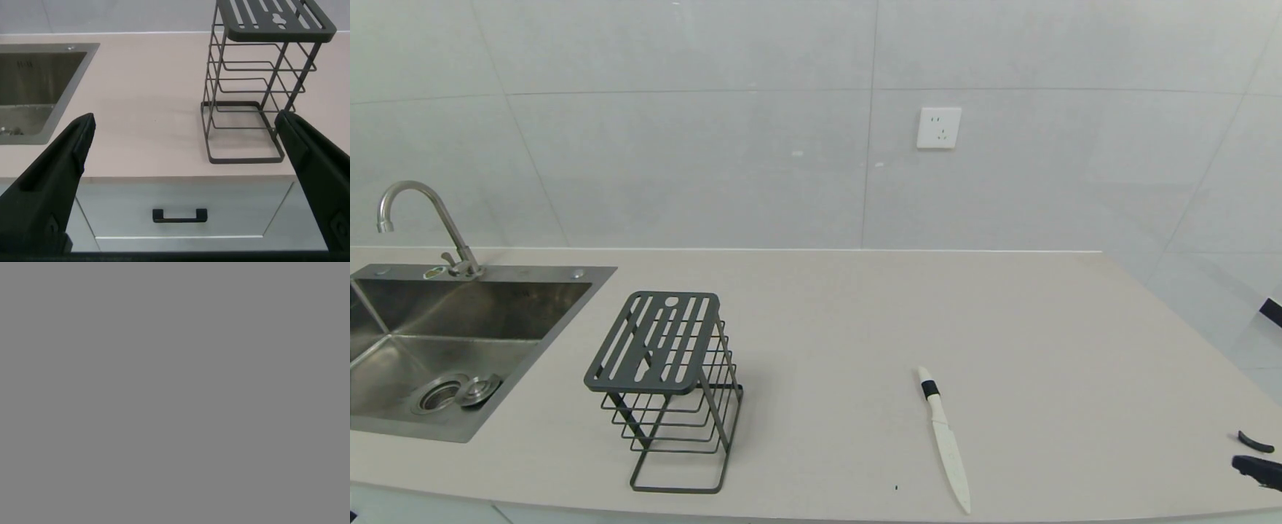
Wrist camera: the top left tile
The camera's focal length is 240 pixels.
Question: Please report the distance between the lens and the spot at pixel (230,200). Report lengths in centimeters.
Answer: The camera is 41.4 cm from the spot at pixel (230,200).

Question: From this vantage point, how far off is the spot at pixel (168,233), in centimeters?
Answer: Close to 49.8 cm.

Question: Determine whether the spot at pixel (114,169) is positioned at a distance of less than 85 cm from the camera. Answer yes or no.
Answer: Yes.

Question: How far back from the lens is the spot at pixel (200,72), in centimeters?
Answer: 59.5 cm, roughly.

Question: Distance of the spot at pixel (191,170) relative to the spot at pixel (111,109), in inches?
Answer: Just about 8.5 in.

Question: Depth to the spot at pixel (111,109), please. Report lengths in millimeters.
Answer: That's 474 mm.

